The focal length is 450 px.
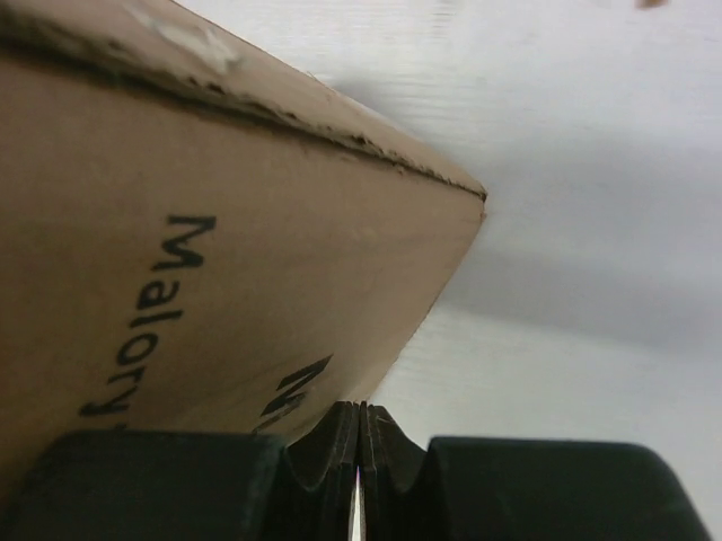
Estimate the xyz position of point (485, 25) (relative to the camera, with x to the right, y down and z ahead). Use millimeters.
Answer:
(50, -96, 174)

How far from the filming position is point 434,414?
0.217 metres

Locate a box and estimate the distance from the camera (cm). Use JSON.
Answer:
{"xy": [227, 258], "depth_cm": 6.7}

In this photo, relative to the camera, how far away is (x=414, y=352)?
21.3 cm

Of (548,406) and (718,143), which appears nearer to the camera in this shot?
(718,143)

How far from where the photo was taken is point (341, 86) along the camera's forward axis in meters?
0.194

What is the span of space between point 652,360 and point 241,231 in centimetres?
19.1

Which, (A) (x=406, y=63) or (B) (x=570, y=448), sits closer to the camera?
(B) (x=570, y=448)

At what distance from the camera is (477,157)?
0.186 meters

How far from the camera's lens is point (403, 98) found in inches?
7.41

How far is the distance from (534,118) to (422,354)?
0.375ft

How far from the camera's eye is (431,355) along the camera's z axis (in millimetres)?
211

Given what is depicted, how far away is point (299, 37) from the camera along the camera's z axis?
19.3cm

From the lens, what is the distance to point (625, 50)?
0.164 meters

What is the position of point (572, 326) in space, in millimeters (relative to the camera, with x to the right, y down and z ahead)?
(93, 25, 192)

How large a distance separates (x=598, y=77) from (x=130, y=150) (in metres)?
0.179

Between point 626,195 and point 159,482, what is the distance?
192 mm
